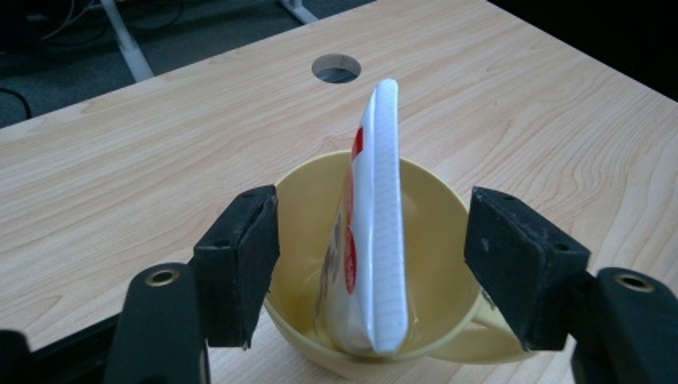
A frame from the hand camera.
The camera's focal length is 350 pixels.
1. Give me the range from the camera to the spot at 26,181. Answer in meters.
Looks like 0.254 meters.
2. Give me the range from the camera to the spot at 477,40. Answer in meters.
Looks like 0.390 meters.
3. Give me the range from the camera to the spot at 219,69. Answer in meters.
Looks like 0.340 meters.
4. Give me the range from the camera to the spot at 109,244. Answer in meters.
Looks like 0.229 meters.
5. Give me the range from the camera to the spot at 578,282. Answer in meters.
Looks like 0.068 meters.
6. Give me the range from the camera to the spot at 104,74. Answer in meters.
Looks like 1.333 meters.
